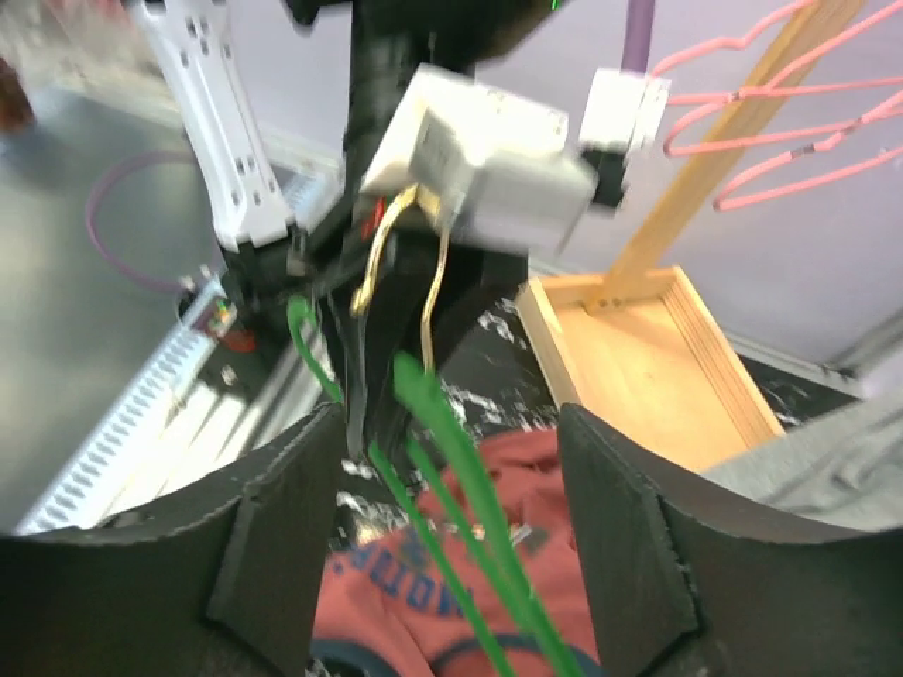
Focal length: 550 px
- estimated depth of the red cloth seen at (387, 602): 17.7 inches.
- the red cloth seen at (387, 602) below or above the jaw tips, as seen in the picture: Below.
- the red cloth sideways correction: 2.2 inches to the left.
